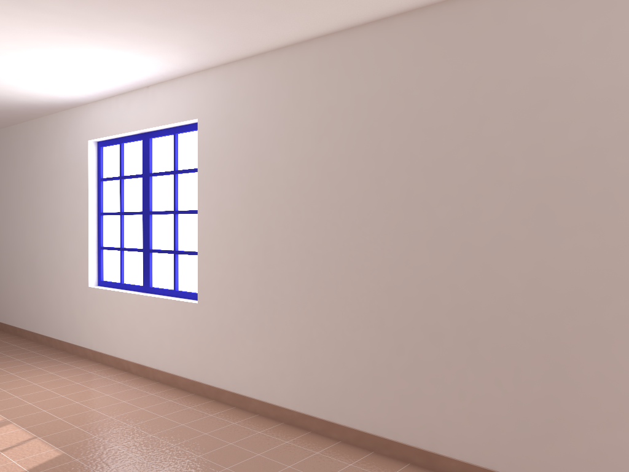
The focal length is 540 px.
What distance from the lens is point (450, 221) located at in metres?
2.86

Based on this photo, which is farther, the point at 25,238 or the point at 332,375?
the point at 25,238

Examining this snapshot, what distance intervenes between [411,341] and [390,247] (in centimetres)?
53

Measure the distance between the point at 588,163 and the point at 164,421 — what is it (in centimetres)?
299

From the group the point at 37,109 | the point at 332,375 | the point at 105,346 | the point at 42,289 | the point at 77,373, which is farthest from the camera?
the point at 42,289

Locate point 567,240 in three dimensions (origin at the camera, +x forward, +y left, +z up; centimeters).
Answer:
(249, -115, -2)

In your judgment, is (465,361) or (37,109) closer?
(465,361)

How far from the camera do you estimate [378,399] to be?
10.4 feet

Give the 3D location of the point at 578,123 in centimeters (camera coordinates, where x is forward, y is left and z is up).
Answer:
(245, -119, 51)

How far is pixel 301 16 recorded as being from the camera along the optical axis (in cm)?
308

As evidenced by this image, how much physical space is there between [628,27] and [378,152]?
1.34 metres

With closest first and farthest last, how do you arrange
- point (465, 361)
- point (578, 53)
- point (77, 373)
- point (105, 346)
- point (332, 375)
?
point (578, 53) < point (465, 361) < point (332, 375) < point (77, 373) < point (105, 346)

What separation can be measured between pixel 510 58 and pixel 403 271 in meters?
1.23

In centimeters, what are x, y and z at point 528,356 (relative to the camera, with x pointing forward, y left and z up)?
(260, -102, -57)

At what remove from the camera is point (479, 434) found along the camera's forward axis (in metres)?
2.77

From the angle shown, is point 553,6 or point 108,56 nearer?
point 553,6

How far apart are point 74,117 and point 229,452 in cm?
390

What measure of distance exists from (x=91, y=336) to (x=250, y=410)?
2.29 meters

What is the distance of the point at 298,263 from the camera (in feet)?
11.7

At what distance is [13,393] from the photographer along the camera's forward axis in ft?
14.0

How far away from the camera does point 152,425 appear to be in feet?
11.7

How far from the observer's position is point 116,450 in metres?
3.18

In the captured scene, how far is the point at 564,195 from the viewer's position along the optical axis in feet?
8.17
